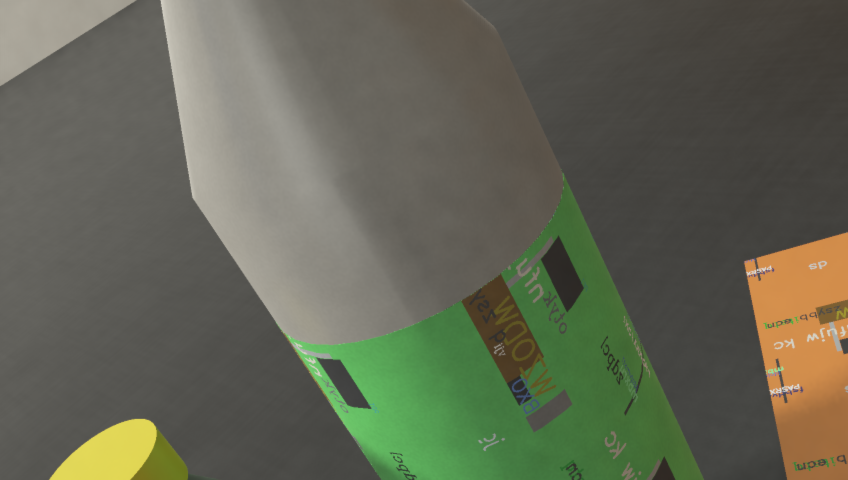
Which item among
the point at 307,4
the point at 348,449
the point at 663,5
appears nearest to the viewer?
the point at 307,4

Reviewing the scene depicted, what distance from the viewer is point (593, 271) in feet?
0.715

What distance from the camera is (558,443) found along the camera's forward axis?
0.213 meters

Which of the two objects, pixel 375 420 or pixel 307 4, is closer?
pixel 307 4

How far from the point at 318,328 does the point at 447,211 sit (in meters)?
0.039

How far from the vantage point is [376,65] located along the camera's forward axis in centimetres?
17.9

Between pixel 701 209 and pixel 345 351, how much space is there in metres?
0.304

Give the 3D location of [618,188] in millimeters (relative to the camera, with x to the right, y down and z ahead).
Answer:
(105, -28, 518)

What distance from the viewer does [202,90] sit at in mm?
187

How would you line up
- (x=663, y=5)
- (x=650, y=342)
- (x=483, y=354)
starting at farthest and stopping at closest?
(x=663, y=5)
(x=650, y=342)
(x=483, y=354)

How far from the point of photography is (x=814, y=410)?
30.9 centimetres

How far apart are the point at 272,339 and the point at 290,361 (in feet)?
0.117

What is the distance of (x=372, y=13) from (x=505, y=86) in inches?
1.29

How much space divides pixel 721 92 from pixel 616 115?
0.217 feet

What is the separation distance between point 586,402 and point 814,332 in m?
0.160

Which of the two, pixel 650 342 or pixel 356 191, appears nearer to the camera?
pixel 356 191

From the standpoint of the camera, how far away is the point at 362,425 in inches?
8.63

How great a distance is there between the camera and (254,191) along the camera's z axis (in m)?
0.185

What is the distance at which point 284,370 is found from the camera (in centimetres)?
52.1

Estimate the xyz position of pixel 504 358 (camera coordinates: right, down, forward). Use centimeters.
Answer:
(1.7, 2.5, 20.1)

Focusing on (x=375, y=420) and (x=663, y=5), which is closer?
(x=375, y=420)

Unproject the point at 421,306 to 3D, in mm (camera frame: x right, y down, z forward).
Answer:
(-1, 13, 193)

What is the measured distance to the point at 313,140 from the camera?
179 mm
